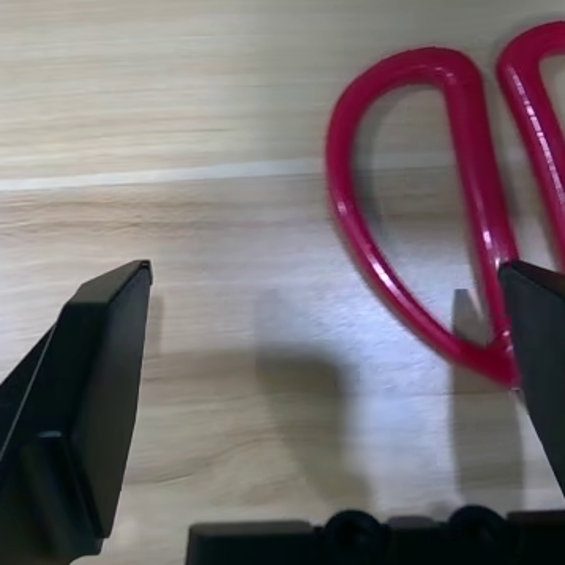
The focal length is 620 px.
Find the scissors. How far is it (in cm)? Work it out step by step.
Position in the image: (447, 70)
Endpoints: (348, 241), (506, 208)
Size in pixels = √((506 - 348)² + (241 - 208)²) = 161 px
Physical size ≈ 4.0 cm
Distance = focal length · physical size / size in pixels = 620 · 4.0 / 161 = 15.4 cm
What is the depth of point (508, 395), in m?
0.149
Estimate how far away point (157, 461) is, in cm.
15.1
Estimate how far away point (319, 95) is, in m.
0.161
